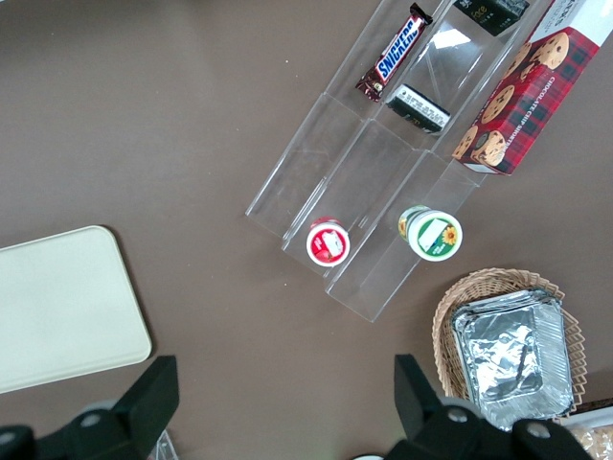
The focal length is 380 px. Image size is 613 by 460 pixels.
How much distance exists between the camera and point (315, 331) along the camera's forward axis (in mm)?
651

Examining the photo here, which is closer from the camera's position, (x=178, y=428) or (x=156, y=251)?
(x=156, y=251)

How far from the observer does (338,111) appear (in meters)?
0.590

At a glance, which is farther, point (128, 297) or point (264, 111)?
point (128, 297)

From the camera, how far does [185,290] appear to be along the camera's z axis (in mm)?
647

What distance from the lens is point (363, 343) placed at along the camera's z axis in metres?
0.656

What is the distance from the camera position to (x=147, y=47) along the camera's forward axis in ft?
1.889

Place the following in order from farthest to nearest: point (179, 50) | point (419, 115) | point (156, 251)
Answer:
point (156, 251) → point (179, 50) → point (419, 115)

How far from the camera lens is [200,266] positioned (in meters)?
0.637

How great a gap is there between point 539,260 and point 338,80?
43.7 cm

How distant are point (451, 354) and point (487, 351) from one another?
0.067 m

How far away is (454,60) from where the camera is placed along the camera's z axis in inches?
22.18

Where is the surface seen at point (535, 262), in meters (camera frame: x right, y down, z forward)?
(0.368, 0.058, 0.630)

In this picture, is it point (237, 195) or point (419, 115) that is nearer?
point (419, 115)

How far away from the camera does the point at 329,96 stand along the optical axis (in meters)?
0.583

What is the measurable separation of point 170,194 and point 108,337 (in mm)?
278

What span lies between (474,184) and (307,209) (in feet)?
0.810

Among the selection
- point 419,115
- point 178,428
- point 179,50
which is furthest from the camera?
point 178,428

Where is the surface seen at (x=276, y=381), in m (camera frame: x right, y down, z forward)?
(-0.063, 0.272, 0.669)

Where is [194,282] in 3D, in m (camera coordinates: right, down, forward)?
(-0.199, 0.093, 0.643)

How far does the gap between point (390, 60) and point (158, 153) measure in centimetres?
37.6

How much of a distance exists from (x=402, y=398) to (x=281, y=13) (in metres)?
0.579

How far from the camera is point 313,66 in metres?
0.578
